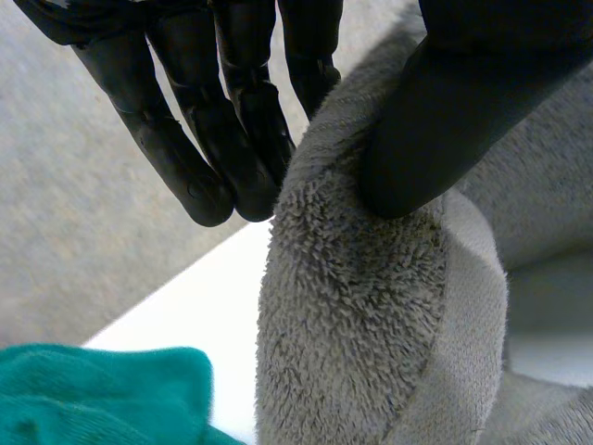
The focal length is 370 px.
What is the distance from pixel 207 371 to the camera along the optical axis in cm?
37.1

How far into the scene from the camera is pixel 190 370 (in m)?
0.371

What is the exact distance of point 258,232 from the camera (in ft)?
2.185

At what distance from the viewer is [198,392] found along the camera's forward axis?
1.135ft

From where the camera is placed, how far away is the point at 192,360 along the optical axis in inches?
14.99

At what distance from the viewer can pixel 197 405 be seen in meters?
0.331
